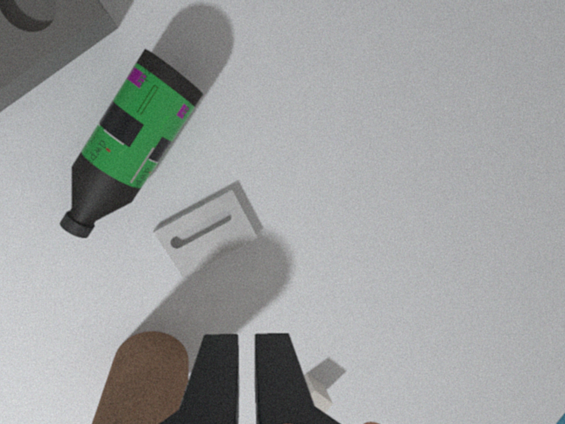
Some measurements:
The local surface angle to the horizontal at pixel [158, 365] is 90°.
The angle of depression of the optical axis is 71°.
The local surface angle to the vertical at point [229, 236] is 90°.
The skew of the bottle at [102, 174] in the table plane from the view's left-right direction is 53°.
